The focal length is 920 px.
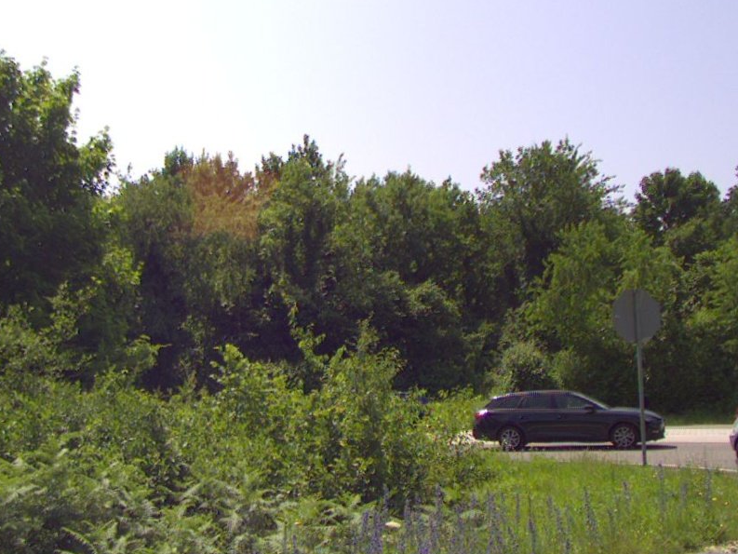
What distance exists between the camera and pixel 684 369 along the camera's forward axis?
143ft

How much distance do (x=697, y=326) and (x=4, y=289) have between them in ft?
116

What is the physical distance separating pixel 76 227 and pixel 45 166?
1990 mm

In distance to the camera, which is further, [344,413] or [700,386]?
[700,386]

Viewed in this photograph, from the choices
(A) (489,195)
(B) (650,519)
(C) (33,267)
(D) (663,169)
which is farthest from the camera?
(D) (663,169)

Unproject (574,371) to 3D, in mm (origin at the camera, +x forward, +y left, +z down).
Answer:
(43700, -9033, 4138)

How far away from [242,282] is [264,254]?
1937mm

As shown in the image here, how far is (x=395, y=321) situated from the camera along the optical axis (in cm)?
4699

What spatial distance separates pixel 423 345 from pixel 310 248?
7508mm

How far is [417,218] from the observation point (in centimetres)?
5478

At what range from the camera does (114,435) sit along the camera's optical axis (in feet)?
34.9

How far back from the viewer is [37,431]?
910 centimetres

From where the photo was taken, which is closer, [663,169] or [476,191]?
[476,191]

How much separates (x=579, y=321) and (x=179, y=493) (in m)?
35.9

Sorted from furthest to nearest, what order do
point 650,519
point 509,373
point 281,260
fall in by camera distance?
point 281,260
point 509,373
point 650,519

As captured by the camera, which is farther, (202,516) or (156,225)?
(156,225)

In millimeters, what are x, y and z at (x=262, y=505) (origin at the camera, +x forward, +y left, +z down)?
(9159, 1070, 2208)

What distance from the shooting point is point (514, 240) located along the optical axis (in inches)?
2157

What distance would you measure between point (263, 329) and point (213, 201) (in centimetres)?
792

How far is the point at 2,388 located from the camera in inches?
437

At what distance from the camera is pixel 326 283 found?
155 ft

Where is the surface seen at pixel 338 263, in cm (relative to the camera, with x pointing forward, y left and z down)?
(4794, 169, -67)

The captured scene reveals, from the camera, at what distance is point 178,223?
134 feet
